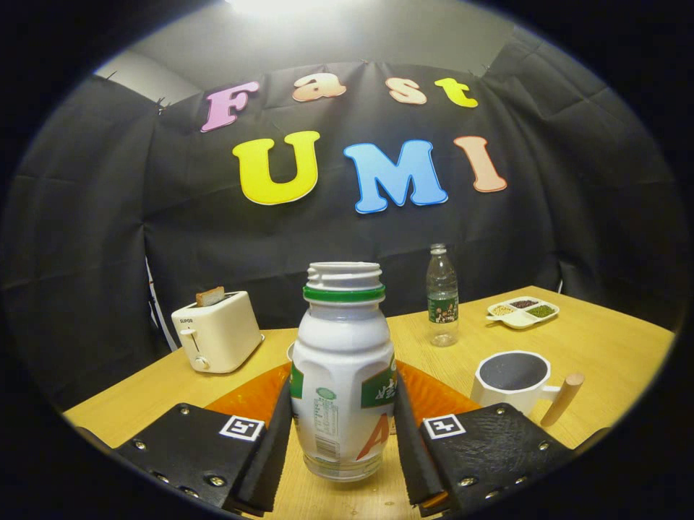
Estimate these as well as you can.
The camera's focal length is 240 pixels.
[INFO] distant one of the toaster at (217, 330), the uncapped bottle at (343, 368): toaster
[INFO] range to the surface at (422, 209) (meters): 0.822
[INFO] the surface at (200, 330) distance from the uncapped bottle at (343, 368) (meters): 0.385
[INFO] camera depth of the surface at (232, 344) (meters): 0.398
[INFO] depth at the surface at (314, 440) (meters): 0.085
